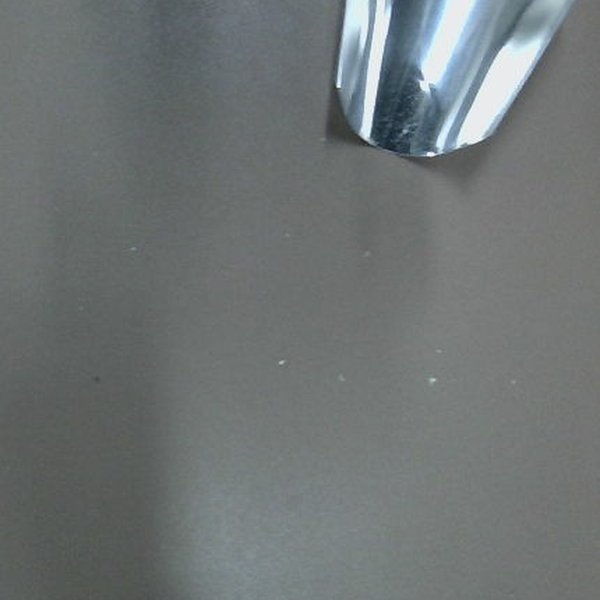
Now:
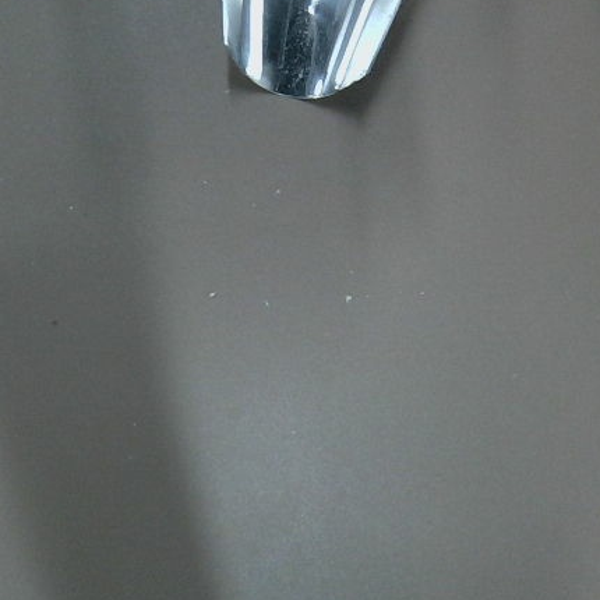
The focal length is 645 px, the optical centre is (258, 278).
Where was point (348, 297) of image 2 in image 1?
[432, 380]
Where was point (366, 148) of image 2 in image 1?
[467, 216]
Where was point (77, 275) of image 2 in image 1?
[131, 325]
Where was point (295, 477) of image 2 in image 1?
[353, 581]
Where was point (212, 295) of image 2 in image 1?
[281, 362]
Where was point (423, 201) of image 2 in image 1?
[524, 280]
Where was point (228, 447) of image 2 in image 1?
[281, 539]
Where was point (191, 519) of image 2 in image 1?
out of view
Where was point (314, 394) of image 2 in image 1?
[385, 486]
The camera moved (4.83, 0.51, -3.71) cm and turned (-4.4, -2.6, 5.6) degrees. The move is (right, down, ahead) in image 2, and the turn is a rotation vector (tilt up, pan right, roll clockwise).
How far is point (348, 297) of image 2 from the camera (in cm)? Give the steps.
In image 1: (432, 380)
Lens distortion: small
Without the rotation = (432, 380) rotated by (4.4, 2.6, -5.6) degrees = (469, 312)
Shift in x = 469 − 348 = 121 px
Pixels from centre = 469 − 258 = 211 px
Depth = (focal length × move right − pixels from centre × move ahead) ÷ shift = (645 × 4.83 − 211 × (-3.71)) ÷ 121 = (3115.35 − (-782.81)) ÷ 121 = 3898.16 ÷ 121 = 32.2 cm
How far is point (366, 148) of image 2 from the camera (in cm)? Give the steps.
In image 1: (467, 216)
Lens distortion: small
Without the rotation = (467, 216) rotated by (4.4, 2.6, -5.6) degrees = (493, 142)
Shift in x = 493 − 366 = 127 px
Pixels from centre = 493 − 258 = 235 px
Depth = (focal length × move right − pixels from centre × move ahead) ÷ shift = (645 × 4.83 − 235 × (-3.71)) ÷ 127 = (3115.35 − (-871.85)) ÷ 127 = 3987.2 ÷ 127 = 31.4 cm
